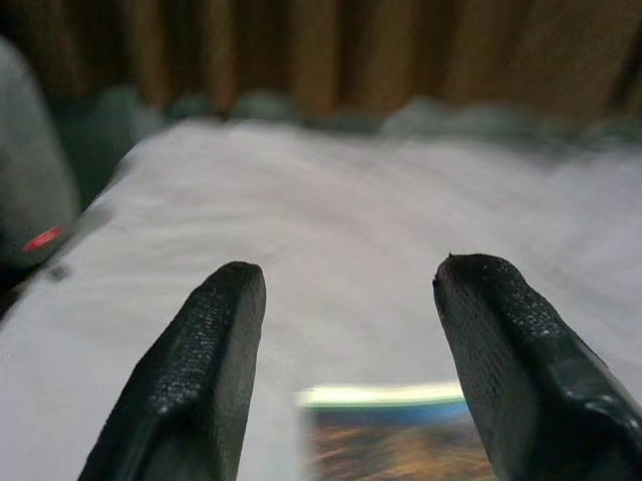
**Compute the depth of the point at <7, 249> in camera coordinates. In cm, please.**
approximately 55.2 centimetres

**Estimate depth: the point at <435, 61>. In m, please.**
approximately 0.849 metres

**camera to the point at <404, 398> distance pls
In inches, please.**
approximately 16.3 inches

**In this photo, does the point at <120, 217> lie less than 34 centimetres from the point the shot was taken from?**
no

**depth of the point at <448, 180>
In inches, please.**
approximately 31.1 inches

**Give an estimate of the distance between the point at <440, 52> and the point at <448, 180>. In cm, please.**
approximately 27.8 centimetres

